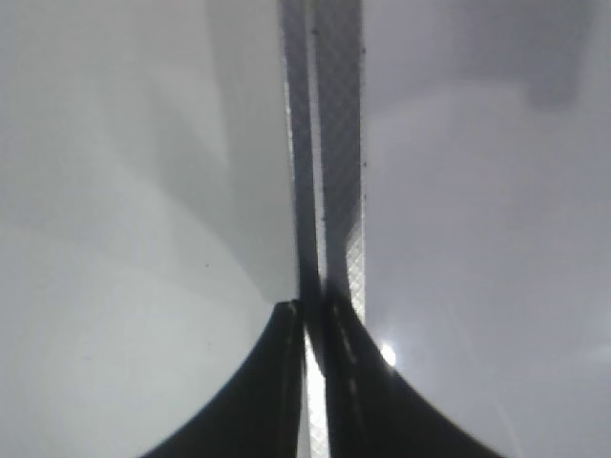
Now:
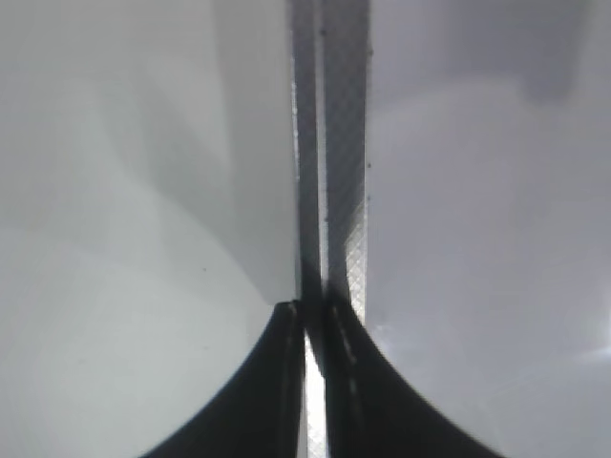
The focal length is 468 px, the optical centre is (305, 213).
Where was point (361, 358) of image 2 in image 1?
on the gripper
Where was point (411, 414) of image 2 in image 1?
on the gripper
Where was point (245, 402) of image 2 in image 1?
on the gripper
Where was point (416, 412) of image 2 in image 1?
on the gripper
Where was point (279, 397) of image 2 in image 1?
on the gripper
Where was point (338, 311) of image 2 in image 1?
on the gripper
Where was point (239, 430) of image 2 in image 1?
on the gripper
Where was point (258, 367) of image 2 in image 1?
on the gripper
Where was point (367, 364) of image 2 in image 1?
on the gripper
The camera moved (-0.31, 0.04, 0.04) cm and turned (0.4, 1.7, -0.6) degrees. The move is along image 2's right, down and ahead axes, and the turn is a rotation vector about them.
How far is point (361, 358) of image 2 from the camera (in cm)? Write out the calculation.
In image 1: it moves with the camera, so can't triangulate
Depth: about 8.9 cm
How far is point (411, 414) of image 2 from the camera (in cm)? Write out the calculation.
In image 1: it moves with the camera, so can't triangulate
Depth: about 7.1 cm
